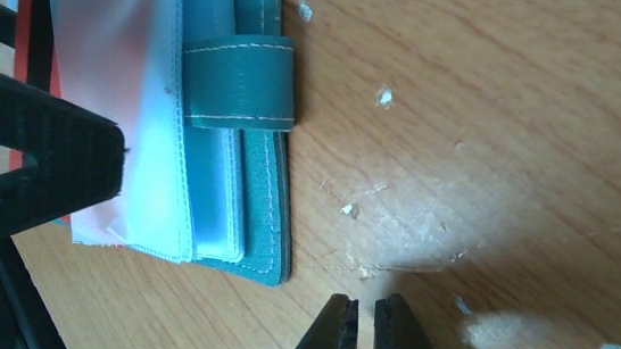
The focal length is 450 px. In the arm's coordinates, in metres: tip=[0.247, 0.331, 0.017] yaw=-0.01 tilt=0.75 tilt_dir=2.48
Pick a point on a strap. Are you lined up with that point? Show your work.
Strap: at (239, 76)
Spot straight below the gripper: (383, 304)
Offset right in the picture ≈ -0.028 m
Offset up in the picture ≈ 0.052 m
Picture right, in the arm's axes = (cos(yaw), sin(yaw)) = (cos(-0.01), sin(-0.01)) = (1.000, -0.010)
Picture up, in the arm's axes = (-sin(yaw), cos(yaw)) = (0.010, 1.000)
Move = offset right × picture right + offset up × picture up = -0.028 × (1.000, -0.010) + 0.052 × (0.010, 1.000) = (-0.027, 0.052) m
New position = tip + move = (0.247, 0.331) + (-0.027, 0.052) = (0.220, 0.383) m
Length of the move = √((-0.027)² + 0.052²) = 0.059 m
Lined up (within 0.02 m)? 0.059 ≥ 0.02, so no
